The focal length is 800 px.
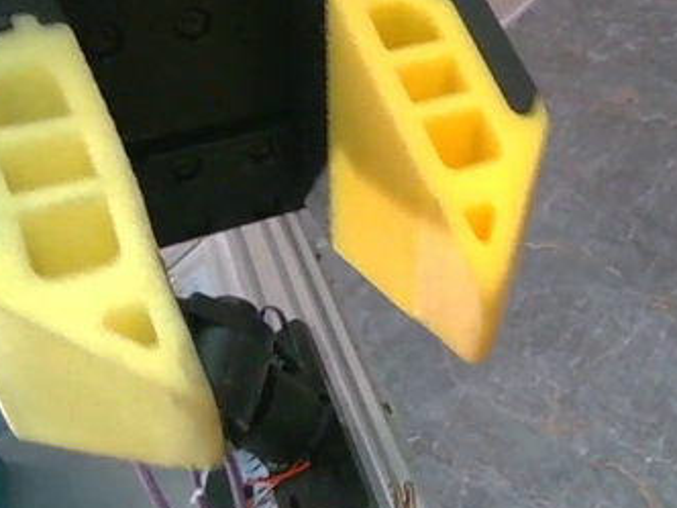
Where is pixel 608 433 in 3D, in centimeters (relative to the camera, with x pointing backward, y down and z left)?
(-44.6, 10.4, -15.6)

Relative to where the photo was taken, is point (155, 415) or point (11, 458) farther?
point (11, 458)

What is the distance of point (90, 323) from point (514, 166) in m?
0.06

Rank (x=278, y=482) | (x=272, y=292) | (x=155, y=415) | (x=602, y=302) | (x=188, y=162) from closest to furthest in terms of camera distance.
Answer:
(x=155, y=415) < (x=188, y=162) < (x=602, y=302) < (x=278, y=482) < (x=272, y=292)

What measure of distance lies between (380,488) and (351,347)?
0.12m

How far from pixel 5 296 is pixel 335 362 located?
0.53 m

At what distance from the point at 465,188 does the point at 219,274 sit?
685 millimetres

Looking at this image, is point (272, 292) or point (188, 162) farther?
point (272, 292)

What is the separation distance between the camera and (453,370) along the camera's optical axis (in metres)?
0.54

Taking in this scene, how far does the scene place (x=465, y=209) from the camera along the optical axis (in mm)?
114

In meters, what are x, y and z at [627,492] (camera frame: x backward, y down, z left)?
(-0.421, 0.131, -0.158)

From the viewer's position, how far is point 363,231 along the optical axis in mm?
148

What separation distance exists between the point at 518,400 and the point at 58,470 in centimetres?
48.6

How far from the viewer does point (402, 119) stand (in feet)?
0.40

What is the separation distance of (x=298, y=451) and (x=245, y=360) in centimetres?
9.2

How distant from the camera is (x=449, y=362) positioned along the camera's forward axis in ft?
1.80

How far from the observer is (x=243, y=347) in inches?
19.93

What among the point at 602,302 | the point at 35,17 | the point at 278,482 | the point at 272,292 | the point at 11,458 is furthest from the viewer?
the point at 11,458

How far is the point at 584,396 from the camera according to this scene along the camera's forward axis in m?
0.47

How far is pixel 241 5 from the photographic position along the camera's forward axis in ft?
0.49

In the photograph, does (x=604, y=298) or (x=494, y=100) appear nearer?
(x=494, y=100)

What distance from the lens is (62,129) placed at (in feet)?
0.36

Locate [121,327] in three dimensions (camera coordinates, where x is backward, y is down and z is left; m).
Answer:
(-0.098, 0.009, 0.026)
